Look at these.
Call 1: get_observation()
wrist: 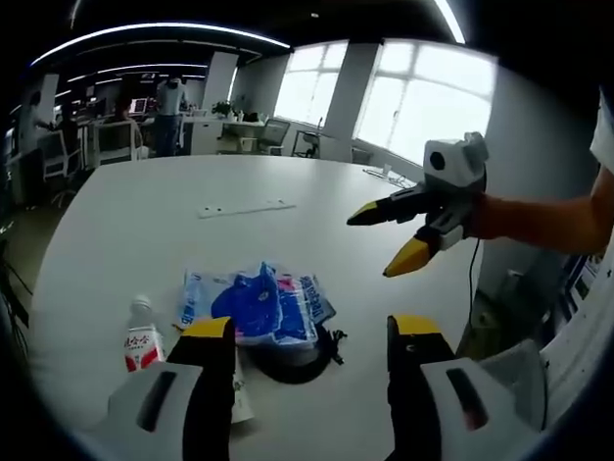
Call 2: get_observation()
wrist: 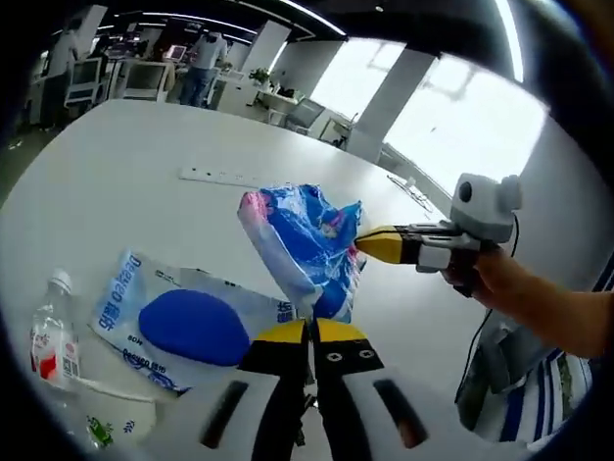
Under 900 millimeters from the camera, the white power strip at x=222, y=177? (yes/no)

Yes

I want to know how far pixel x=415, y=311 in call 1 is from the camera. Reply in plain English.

Maybe 358 millimeters.

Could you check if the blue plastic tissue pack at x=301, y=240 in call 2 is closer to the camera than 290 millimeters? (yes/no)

Yes

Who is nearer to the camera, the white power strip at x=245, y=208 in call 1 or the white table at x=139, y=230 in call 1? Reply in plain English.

The white table is nearer.

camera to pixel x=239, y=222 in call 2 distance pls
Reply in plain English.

I'd estimate 331 millimeters.

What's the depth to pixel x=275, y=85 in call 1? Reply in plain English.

Close to 4014 millimeters.

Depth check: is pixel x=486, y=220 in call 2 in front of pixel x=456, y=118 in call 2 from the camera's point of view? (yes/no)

Yes

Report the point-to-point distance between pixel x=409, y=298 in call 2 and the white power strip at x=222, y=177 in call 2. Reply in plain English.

Roughly 479 millimeters in a straight line.

